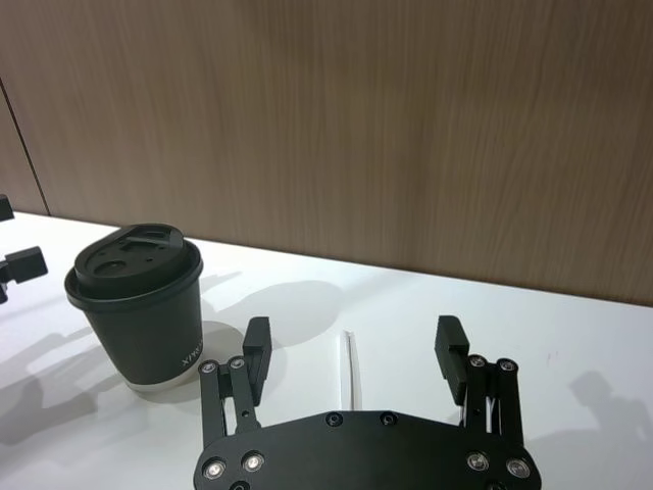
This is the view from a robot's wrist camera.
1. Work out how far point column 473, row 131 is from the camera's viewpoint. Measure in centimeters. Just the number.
36.2
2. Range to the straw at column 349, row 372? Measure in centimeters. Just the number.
32.5
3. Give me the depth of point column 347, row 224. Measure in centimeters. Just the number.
45.3
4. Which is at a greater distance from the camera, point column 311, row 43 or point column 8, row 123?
point column 8, row 123
